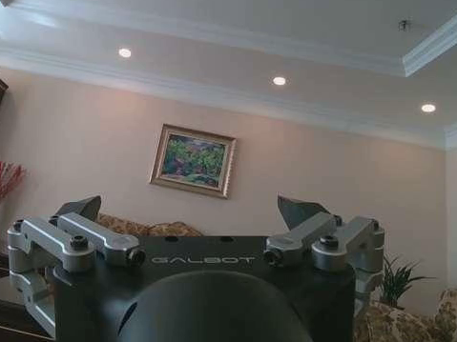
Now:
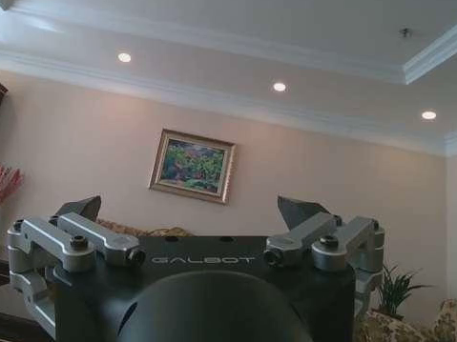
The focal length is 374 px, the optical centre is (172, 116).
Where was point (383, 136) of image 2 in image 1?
[382, 130]
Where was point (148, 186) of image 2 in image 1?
[149, 181]
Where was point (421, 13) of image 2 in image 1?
[420, 5]
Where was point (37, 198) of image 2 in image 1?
[39, 194]
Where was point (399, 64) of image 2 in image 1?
[398, 56]
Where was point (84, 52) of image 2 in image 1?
[84, 48]
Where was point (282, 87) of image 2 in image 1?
[282, 81]
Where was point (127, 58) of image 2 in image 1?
[127, 54]
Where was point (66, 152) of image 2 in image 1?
[67, 148]
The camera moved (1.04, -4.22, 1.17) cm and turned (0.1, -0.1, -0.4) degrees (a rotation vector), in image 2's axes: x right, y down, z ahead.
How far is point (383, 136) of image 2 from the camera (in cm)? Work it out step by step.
Same point in image 1: (382, 130)
Lens distortion: small
Without the rotation = (382, 130) rotated by (-0.1, 0.1, 0.4) degrees = (383, 132)
Parallax in y = 132 - 136 = -4 px, too small to triangulate
Depth by eye: about 370.9 cm
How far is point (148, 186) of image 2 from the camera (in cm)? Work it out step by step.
Same point in image 1: (149, 181)
Lens distortion: small
Without the rotation = (149, 181) rotated by (-0.1, 0.1, 0.4) degrees = (149, 182)
Parallax in y = 182 - 186 = -4 px, too small to triangulate
Depth by eye: about 358.4 cm
